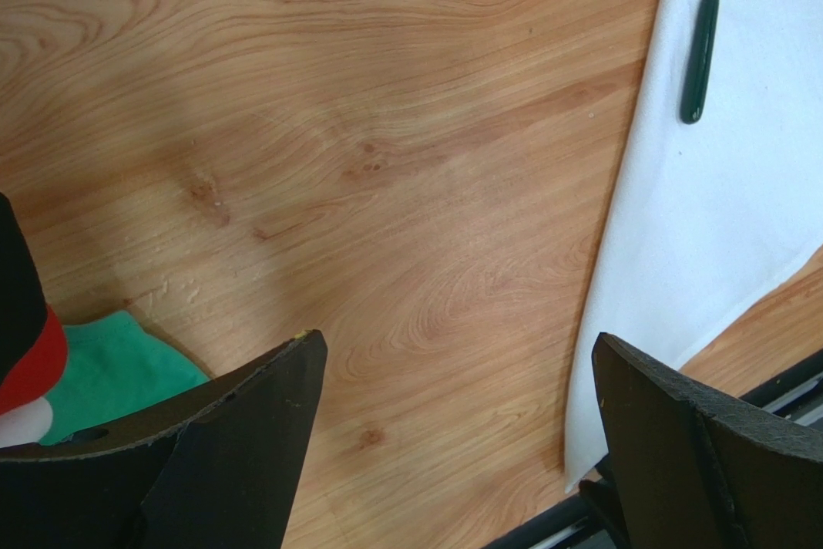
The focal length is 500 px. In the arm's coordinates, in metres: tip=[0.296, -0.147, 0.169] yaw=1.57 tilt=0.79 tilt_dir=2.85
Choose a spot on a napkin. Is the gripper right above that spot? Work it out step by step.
Napkin: pixel (772, 174)
Spot straight below the gripper: (386, 281)
Gap right in the image ≈ 0.291 m
Gap up in the image ≈ 0.074 m
Image right, in the arm's axes = (cos(yaw), sin(yaw)) = (cos(1.57), sin(1.57)) = (0.001, 1.000)
Image up, in the arm's axes = (-sin(yaw), cos(yaw)) = (-1.000, 0.001)
Move = gap right × image right + gap up × image up = 0.291 × (0.001, 1.000) + 0.074 × (-1.000, 0.001) = (-0.074, 0.291) m
New position = tip + move = (0.296, -0.147) + (-0.074, 0.291) = (0.222, 0.144) m
Length of the move = √((-0.074)² + 0.291²) = 0.300 m
Lined up (within 0.02 m)? 0.300 ≥ 0.02, so no
